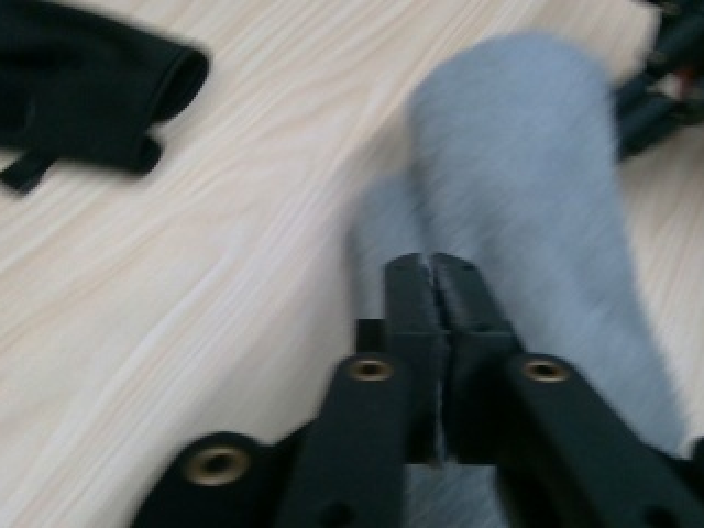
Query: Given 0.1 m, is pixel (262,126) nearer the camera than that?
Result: no
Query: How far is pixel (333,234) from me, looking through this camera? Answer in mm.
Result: 217 mm
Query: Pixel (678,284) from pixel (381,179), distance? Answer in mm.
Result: 155 mm
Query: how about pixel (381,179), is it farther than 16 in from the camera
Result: no
